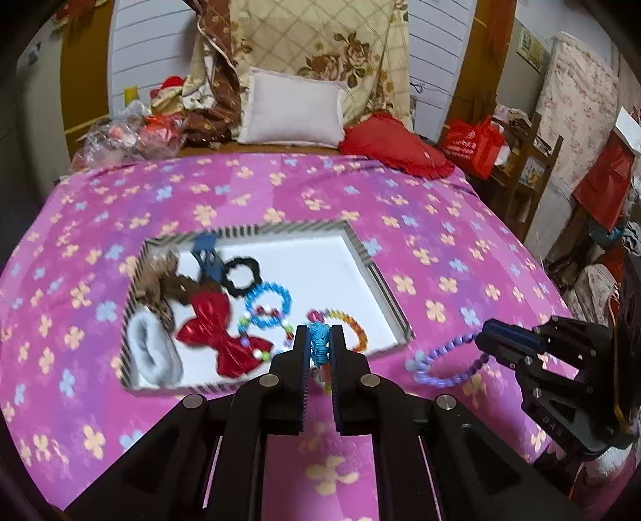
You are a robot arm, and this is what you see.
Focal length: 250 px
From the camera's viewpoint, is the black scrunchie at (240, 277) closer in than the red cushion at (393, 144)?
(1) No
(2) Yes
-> 2
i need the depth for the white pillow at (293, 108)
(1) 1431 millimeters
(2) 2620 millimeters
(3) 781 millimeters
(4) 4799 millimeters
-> 3
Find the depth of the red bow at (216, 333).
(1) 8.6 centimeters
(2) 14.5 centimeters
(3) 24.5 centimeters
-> 3
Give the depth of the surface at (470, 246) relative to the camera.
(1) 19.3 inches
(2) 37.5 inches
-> 1
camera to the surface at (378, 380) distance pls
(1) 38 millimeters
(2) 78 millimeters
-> 2
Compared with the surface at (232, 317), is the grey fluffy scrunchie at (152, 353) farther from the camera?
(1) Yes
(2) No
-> 2
